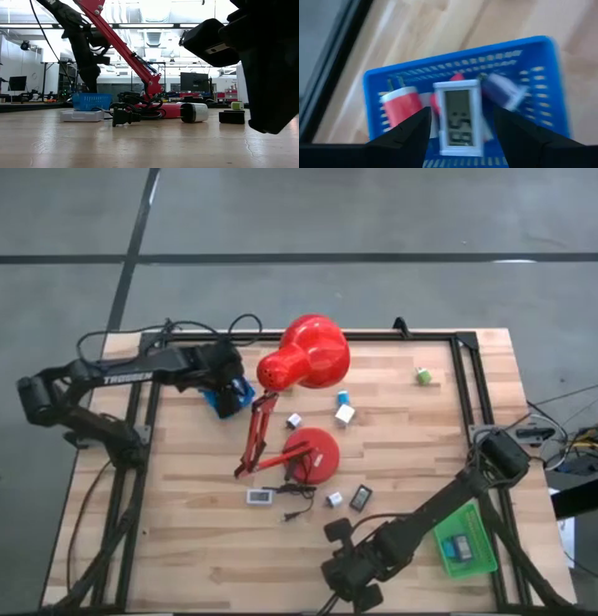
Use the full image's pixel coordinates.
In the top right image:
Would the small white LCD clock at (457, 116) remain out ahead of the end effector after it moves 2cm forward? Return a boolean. False
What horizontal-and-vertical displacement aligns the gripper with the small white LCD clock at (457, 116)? The horizontal and vertical correction to target the small white LCD clock at (457, 116) is 0.4cm left and 1.0cm down.
